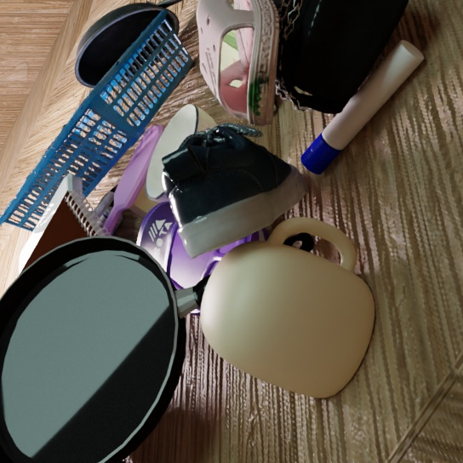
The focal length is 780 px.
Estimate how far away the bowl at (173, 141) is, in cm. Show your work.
Edges: (206, 112), (147, 196)
Real size across the view ≈ 11.8 cm
Size in pixels = √((206 - 147)² + (196 - 112)²) = 103 px
Depth = focal length × real size / size in pixels = 780 × 11.8 / 103 = 89.4 cm
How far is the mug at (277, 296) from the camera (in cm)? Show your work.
Edges: (304, 217), (304, 396)
Real size across the view ≈ 12.7 cm
Size in pixels = 396 - 217 = 179 px
Depth = focal length × real size / size in pixels = 780 × 12.7 / 179 = 55.3 cm
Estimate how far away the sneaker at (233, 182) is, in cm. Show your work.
Edges: (177, 232), (303, 178)
Real size across the view ≈ 10.9 cm
Size in pixels = √((303 - 177)² + (232 - 178)²) = 137 px
Depth = focal length × real size / size in pixels = 780 × 10.9 / 137 = 62.1 cm
